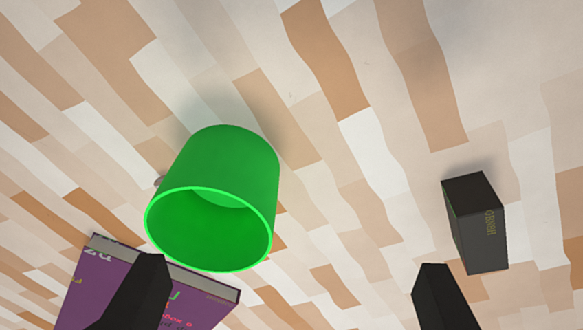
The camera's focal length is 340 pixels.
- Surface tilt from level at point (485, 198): 90 degrees
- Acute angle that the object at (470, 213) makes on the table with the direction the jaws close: 66 degrees
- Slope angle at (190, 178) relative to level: 90 degrees
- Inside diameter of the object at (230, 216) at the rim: 6.4 centimeters
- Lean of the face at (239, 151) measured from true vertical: 2 degrees
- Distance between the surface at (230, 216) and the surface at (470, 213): 14.7 centimeters
